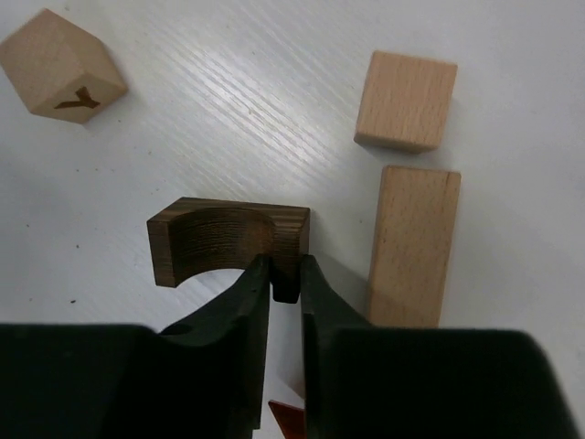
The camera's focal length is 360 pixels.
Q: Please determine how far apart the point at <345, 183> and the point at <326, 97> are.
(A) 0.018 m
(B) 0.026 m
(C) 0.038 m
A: C
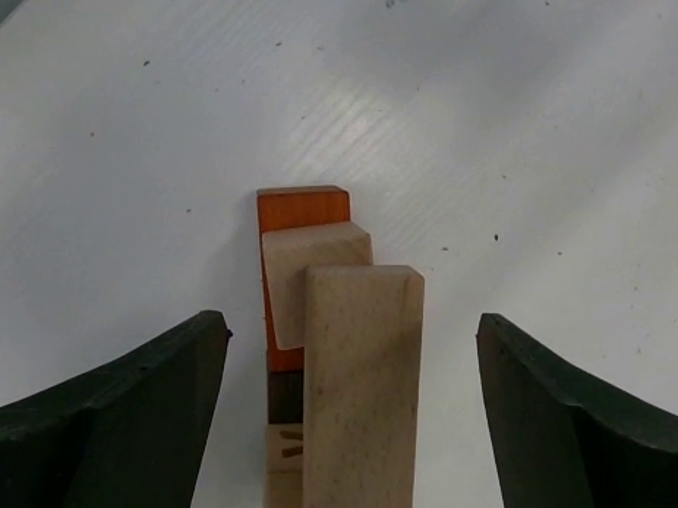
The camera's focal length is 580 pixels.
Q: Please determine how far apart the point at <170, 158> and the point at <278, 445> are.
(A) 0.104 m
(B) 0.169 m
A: A
